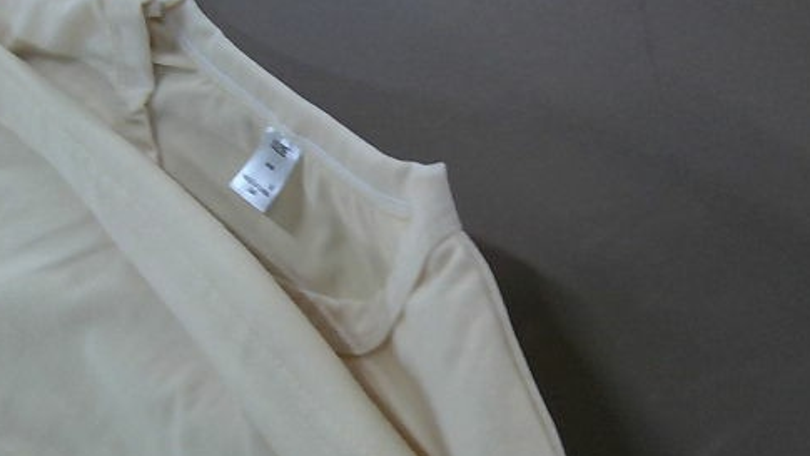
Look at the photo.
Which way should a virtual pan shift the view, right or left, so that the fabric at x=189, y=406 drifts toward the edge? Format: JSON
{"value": "right"}
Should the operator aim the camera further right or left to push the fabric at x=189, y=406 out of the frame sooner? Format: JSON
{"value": "right"}
